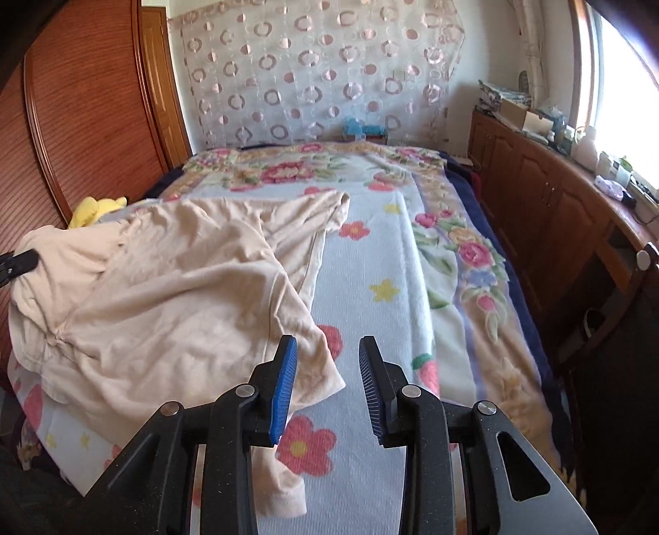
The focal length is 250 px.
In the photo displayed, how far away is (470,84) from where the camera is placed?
4.077 ft

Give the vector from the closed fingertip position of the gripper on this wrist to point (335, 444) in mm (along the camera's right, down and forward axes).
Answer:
(3, 66, 9)

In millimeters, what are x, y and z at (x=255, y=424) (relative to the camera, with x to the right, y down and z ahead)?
(-22, 42, 65)

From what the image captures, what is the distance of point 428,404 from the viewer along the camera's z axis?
0.228 ft

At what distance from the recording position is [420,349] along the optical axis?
0.584 feet

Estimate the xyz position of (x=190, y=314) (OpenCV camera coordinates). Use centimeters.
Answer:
(-10.8, 2.6, 17.9)

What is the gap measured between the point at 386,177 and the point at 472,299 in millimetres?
616

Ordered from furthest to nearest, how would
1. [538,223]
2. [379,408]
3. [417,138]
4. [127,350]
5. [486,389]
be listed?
[417,138], [538,223], [486,389], [127,350], [379,408]

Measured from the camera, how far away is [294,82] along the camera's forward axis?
56.84 inches

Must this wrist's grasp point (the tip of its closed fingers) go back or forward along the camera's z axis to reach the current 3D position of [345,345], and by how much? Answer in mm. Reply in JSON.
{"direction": "forward", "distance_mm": 54}

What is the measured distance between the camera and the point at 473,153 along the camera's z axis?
1.540m

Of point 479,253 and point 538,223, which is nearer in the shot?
point 479,253

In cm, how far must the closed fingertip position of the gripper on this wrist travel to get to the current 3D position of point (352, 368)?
5.1

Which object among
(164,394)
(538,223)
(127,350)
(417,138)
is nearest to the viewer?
(164,394)

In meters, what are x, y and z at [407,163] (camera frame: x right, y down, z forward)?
(0.353, -0.533, 1.027)

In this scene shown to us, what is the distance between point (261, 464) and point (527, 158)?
1549 mm

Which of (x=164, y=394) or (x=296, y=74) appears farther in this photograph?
(x=296, y=74)

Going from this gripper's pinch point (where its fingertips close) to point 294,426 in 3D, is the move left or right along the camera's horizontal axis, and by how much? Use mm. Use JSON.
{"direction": "left", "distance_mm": 24}

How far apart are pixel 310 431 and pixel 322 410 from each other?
1.7cm

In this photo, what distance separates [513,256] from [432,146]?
3.476ft

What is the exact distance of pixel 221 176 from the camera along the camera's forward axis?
41.09 inches

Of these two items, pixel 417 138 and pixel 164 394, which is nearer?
pixel 164 394

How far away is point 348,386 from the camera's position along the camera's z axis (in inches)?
6.43

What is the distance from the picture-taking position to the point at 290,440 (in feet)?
0.464

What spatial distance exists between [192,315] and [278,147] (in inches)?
53.09

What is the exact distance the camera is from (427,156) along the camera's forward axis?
1.085 metres

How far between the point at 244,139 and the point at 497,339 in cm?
217.0
